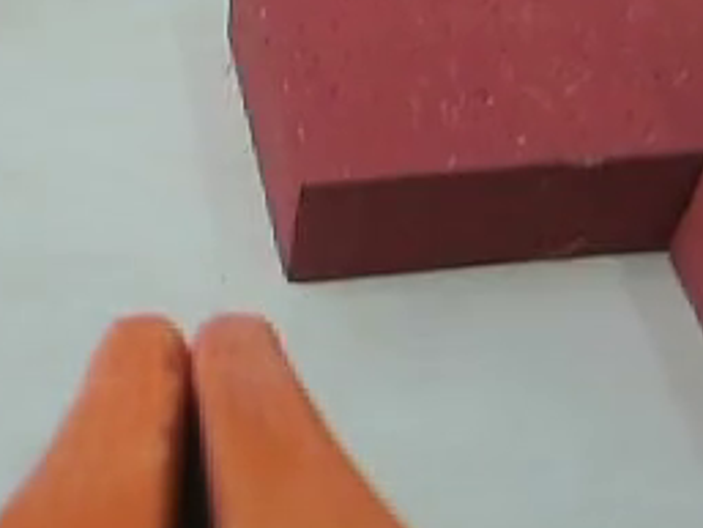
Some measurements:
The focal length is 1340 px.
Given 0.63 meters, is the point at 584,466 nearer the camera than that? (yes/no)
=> Yes.
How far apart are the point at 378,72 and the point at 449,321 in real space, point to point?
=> 0.081 meters.
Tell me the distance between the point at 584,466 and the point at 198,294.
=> 0.124 meters.
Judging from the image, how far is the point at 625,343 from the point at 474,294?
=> 0.047 meters.
